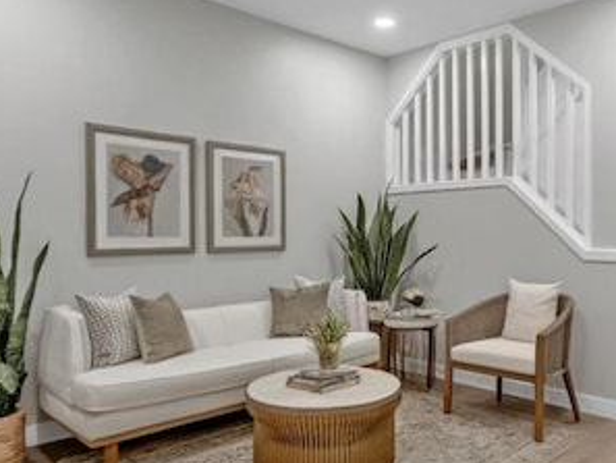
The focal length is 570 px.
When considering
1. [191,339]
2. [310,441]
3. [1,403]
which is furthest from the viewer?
[191,339]

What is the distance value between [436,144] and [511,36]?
1.15 meters

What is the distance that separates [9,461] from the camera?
3134 millimetres

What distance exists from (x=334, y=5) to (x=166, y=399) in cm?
285

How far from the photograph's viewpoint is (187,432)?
3628 millimetres

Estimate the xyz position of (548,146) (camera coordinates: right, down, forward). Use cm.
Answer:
(178, -63, 391)

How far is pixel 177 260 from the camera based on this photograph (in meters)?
4.11

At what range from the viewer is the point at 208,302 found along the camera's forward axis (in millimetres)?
4226

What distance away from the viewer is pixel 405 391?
4301mm

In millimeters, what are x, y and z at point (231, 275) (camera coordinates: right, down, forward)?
(-516, 323, 4354)

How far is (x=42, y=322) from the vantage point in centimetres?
362

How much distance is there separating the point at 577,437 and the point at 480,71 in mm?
2997

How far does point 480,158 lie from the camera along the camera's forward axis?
466 centimetres

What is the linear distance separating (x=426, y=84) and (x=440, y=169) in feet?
2.65

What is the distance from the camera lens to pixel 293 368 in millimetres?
3614

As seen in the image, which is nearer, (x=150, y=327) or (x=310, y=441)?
(x=310, y=441)

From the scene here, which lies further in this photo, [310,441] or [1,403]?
[1,403]

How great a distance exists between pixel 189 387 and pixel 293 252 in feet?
5.48

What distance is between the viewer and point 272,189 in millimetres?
4552

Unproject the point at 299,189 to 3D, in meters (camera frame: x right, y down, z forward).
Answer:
(-0.02, -0.34, 4.73)

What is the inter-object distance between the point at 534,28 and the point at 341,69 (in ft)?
5.57

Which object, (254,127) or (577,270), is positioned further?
(254,127)

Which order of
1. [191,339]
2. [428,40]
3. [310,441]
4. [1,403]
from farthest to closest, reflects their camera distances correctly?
[428,40]
[191,339]
[1,403]
[310,441]
